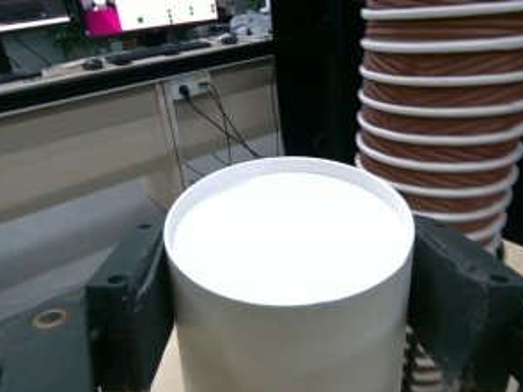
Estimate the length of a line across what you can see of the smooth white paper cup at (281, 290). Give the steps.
Actual span: about 5.0 cm
Edges: (174, 290), (408, 290)
Span in pixels = 408 - 174 = 234 px
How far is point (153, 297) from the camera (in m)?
0.080
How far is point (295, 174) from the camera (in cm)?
11.6
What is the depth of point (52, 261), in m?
1.629
